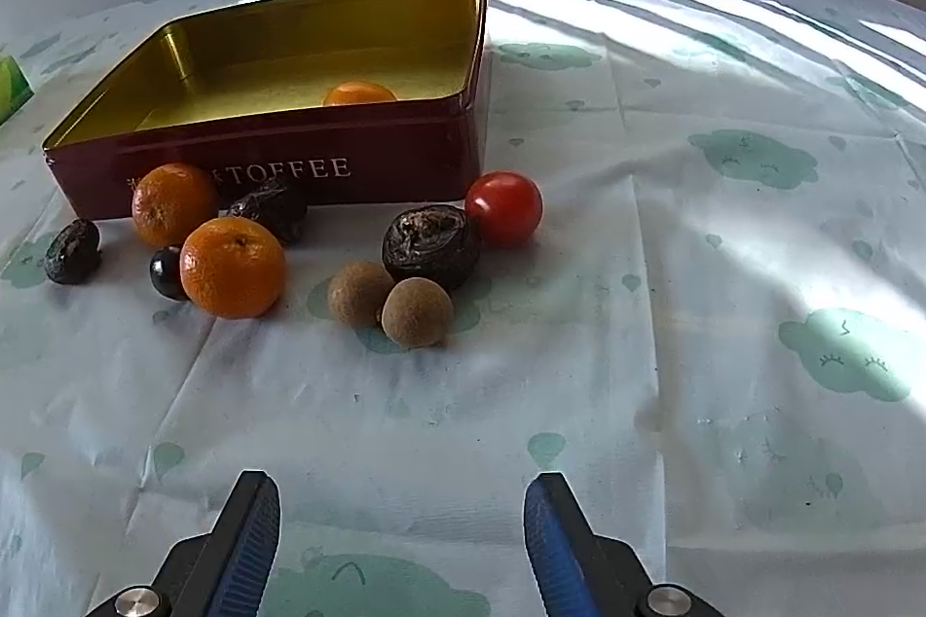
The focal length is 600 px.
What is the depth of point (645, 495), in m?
0.162
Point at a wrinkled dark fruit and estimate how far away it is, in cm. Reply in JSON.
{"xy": [432, 240], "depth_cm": 21.6}
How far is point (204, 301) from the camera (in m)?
0.218
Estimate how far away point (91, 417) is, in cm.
21.5
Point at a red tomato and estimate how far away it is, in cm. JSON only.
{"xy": [502, 200], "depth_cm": 22.4}
